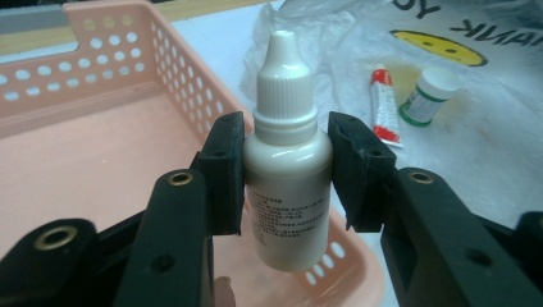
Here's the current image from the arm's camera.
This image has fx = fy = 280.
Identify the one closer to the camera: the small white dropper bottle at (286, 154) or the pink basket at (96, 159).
small white dropper bottle
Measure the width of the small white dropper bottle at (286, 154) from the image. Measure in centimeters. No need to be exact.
3
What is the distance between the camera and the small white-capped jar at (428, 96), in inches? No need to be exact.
11
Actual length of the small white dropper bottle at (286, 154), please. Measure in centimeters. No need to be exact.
9
